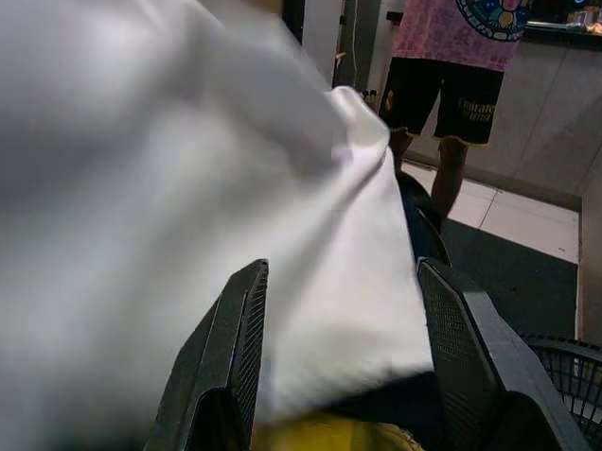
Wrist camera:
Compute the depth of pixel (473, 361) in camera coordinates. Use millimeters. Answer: It's roughly 75 mm from the lens.
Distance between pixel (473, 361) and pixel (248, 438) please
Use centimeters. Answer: They're about 4.7 cm apart.
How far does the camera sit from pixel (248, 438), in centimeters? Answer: About 7.6 cm.
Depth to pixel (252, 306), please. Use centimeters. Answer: That's 8.7 cm.
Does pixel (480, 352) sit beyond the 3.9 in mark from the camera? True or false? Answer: False
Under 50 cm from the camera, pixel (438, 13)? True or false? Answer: False
